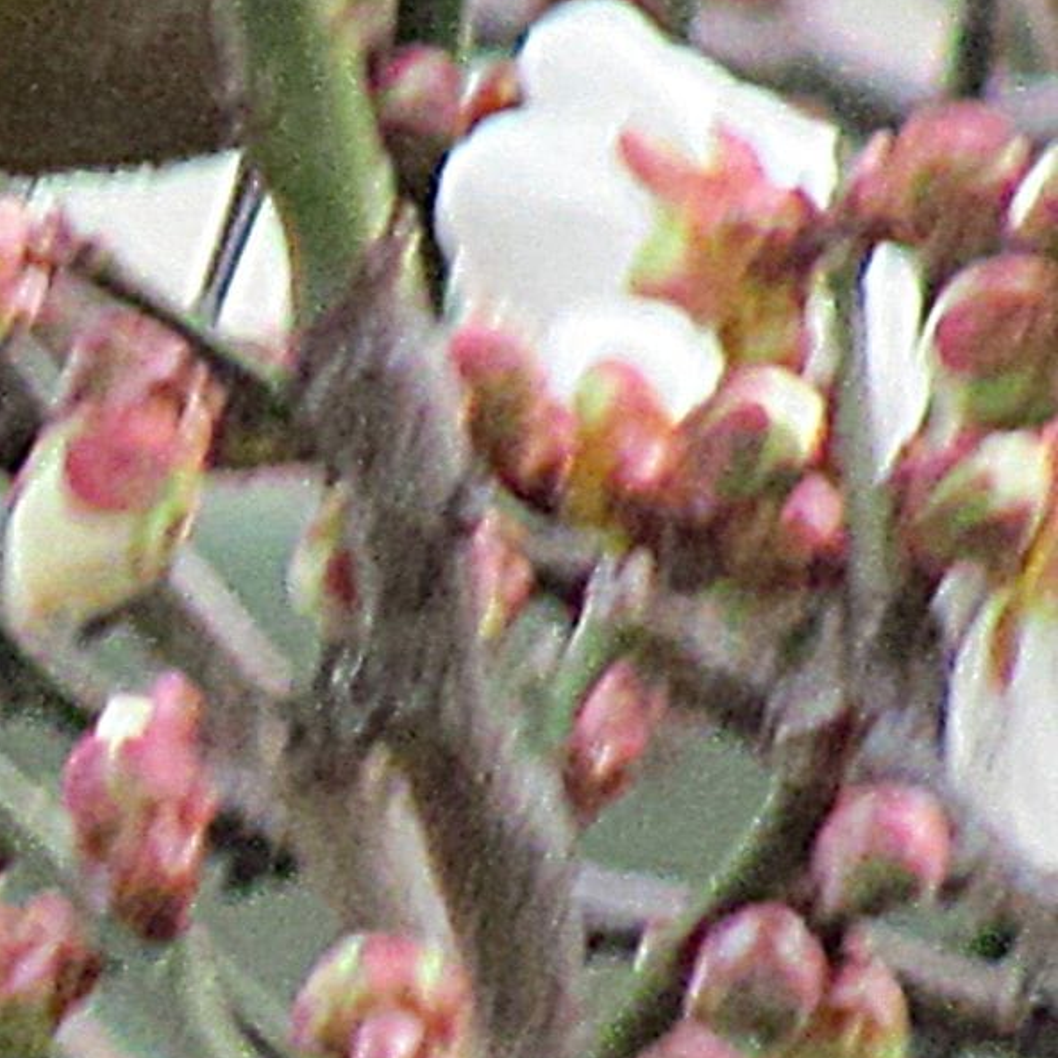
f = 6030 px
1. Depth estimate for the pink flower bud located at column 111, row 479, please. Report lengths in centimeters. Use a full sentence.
The range from the camera to the pink flower bud located at column 111, row 479 is 19.5 centimeters.
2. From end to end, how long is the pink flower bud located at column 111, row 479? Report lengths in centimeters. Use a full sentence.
From one end to the other, the pink flower bud located at column 111, row 479 is roughly 1.0 centimeters.
